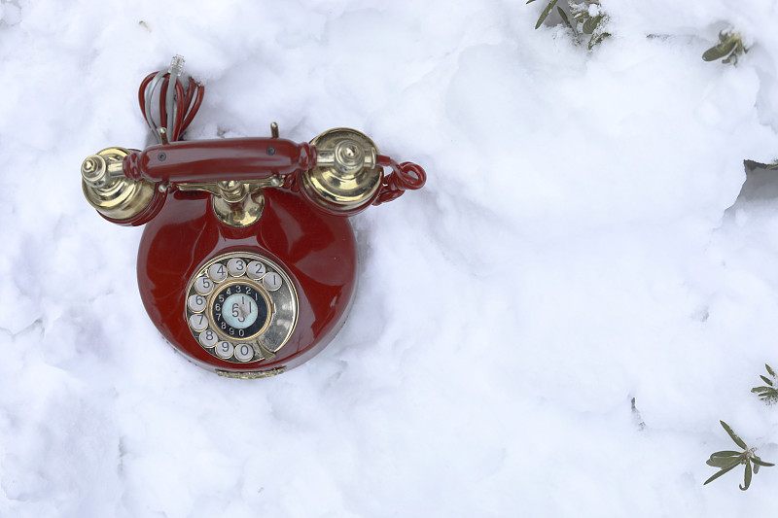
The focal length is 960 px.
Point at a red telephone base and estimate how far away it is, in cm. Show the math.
Location: (268, 237)
Edges: (138, 260), (354, 280)
Apparent size = sqrt((354 - 138)^2 + (280 - 260)^2) = 217 px
Physical size: about 15.7 cm
Distance = focal length * physical size / apparent size = 960 * 15.7 / 217 = 69.5 cm
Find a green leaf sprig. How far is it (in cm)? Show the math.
Location: (736, 460)
Edges: (714, 452), (774, 465)
Apparent size = sqrt((774 - 714)^2 + (465 - 452)^2) = 61 px
Physical size: about 4.5 cm
Distance = focal length * physical size / apparent size = 960 * 4.5 / 61 = 70.8 cm
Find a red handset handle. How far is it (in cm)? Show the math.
Location: (220, 159)
Edges: (123, 167), (315, 155)
Apparent size = sqrt((315 - 123)^2 + (167 - 155)^2) = 192 px
Physical size: about 11.4 cm
Distance = focal length * physical size / apparent size = 960 * 11.4 / 192 = 57.0 cm
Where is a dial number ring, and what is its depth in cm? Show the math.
Location: (241, 307)
Edges: (189, 283), (293, 330)
Apparent size = sqrt((293 - 189)^2 + (330 - 283)^2) = 114 px
Physical size: about 8.2 cm
Distance = focal length * physical size / apparent size = 960 * 8.2 / 114 = 69.1 cm
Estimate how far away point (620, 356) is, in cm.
75.1
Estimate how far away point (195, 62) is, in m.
0.728
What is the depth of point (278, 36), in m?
0.741
